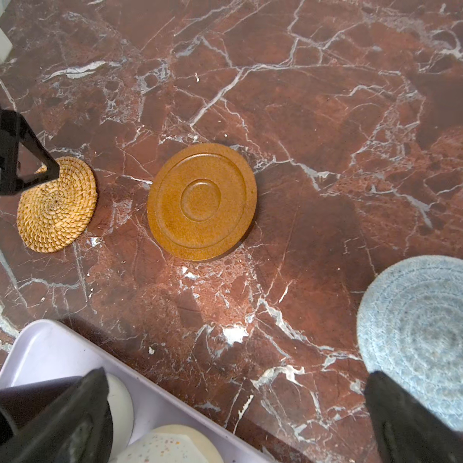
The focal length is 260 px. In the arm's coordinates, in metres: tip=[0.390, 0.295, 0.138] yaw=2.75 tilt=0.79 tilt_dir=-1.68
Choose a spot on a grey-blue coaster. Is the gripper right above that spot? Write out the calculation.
Grey-blue coaster: at (446, 342)
Going straight down, the gripper lands at: (271, 344)
Error right in the image ≈ 0.120 m
Error up in the image ≈ 0.004 m
Image right, in the arm's axes = (cos(yaw), sin(yaw)) = (cos(2.75), sin(2.75)) = (-0.924, 0.382)
Image up, in the arm's axes = (-sin(yaw), cos(yaw)) = (-0.382, -0.924)
Move = error right × image right + error up × image up = 0.120 × (-0.924, 0.382) + 0.004 × (-0.382, -0.924) = (-0.112, 0.042) m
Target = tip + move = (0.390, 0.295) + (-0.112, 0.042) = (0.278, 0.337) m
Length of the move = √((-0.112)² + 0.042²) = 0.120 m
Lined up (within 0.02 m)? 0.120 ≥ 0.02, so no
